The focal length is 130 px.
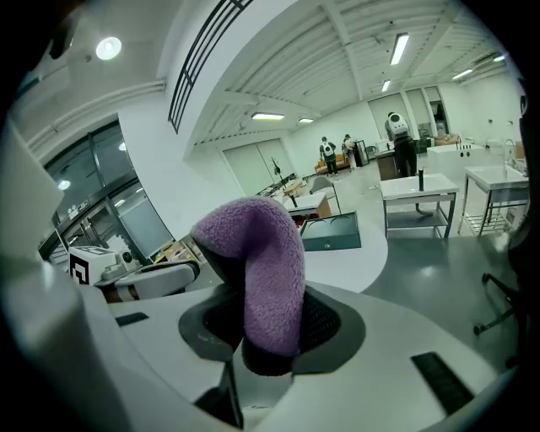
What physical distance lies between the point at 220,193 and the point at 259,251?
374.7cm

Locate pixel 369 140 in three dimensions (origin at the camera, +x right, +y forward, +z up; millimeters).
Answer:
(3803, 3839, 3017)

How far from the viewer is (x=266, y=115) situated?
2.515 metres

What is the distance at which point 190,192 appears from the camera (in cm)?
284.5

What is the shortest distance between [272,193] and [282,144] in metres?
2.788

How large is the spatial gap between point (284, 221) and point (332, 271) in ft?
1.316

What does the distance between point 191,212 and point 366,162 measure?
20.896ft

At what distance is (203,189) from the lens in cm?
309.9

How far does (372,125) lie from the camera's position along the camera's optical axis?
344.5cm

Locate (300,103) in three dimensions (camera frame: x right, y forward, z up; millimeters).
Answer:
(837, 3072, 3473)

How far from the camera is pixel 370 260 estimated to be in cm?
33.9

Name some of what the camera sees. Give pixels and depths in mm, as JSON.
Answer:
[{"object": "cloth", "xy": [261, 270], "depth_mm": 79}]

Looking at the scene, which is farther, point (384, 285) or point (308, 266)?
point (384, 285)

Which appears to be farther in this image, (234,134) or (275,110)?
(234,134)

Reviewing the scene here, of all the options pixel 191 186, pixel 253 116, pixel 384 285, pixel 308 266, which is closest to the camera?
pixel 308 266

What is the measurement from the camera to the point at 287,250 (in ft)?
0.267

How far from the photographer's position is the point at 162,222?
2411 millimetres

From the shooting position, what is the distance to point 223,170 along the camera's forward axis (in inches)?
139.72
